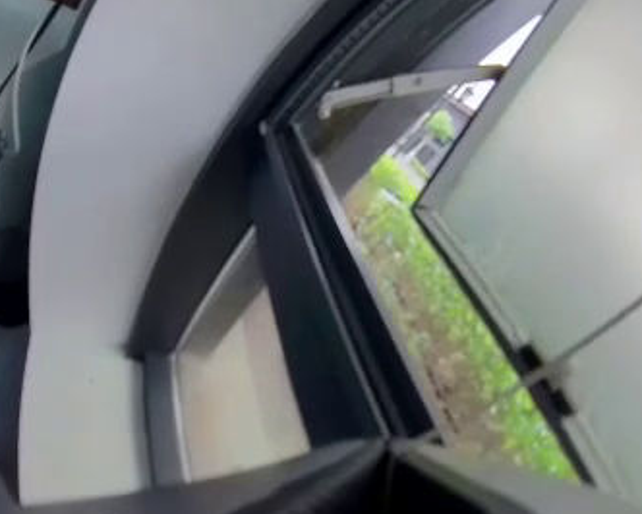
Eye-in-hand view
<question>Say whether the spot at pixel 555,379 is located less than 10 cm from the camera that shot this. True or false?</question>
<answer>false</answer>
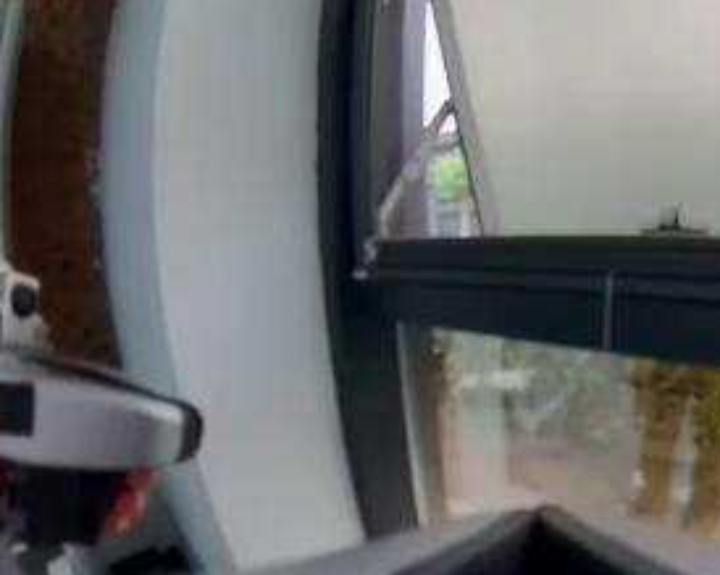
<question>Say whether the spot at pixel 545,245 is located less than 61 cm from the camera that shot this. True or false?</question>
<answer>true</answer>
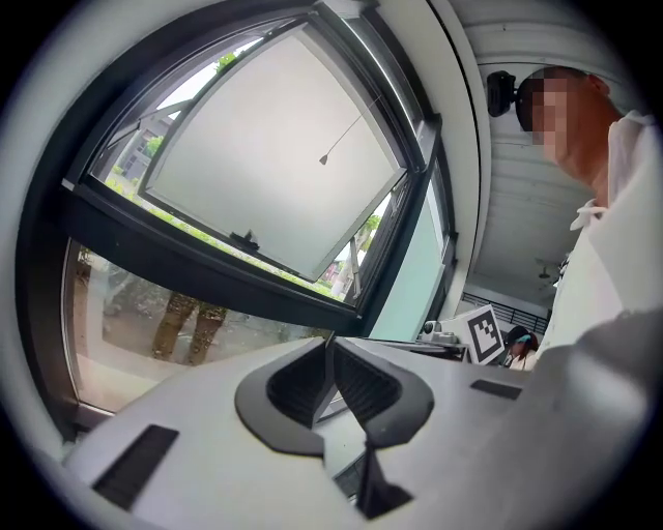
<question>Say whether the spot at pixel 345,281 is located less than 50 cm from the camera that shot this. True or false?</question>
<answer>false</answer>
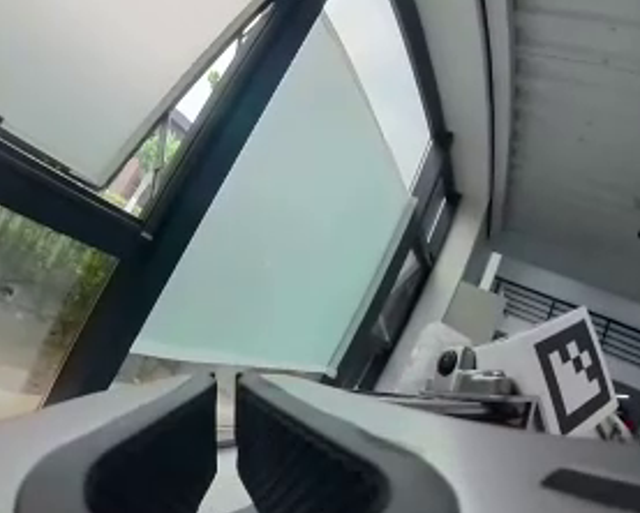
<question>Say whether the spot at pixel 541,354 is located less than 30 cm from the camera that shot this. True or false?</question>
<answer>true</answer>
